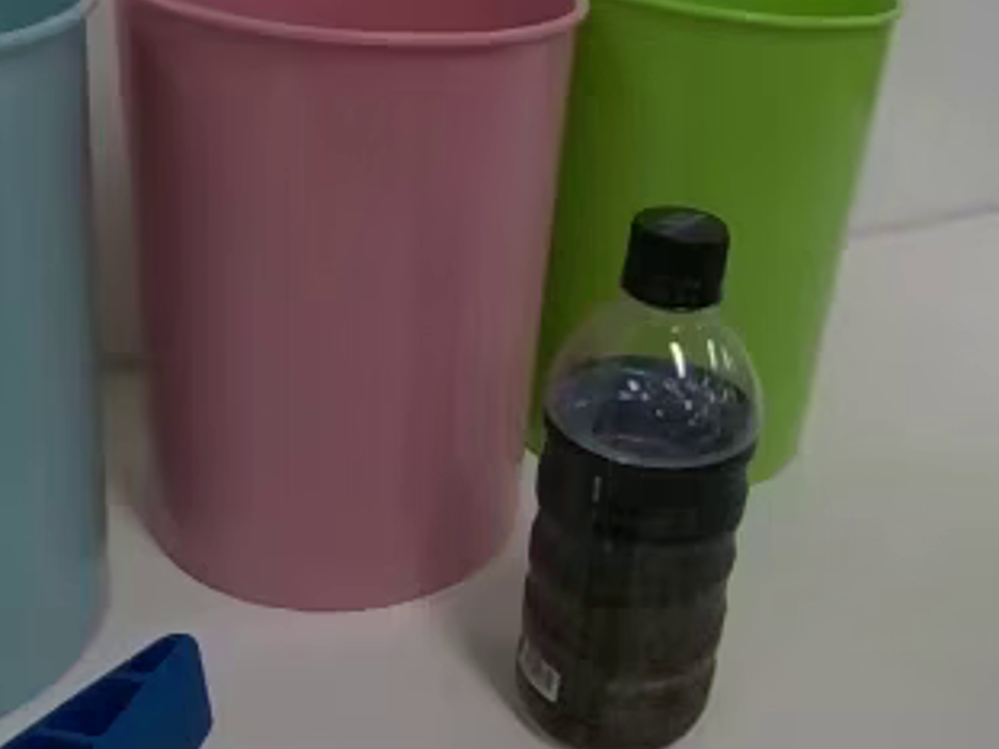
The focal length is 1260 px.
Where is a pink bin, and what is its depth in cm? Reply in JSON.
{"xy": [344, 212], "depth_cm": 40.1}
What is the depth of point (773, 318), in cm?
54.9
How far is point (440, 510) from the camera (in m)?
0.475
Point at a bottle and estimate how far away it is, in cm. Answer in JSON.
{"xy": [654, 424], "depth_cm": 37.5}
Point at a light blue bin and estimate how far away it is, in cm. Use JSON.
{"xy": [14, 440], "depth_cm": 37.3}
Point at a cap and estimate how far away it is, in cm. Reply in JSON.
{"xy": [661, 254], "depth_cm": 36.8}
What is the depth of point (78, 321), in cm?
39.2
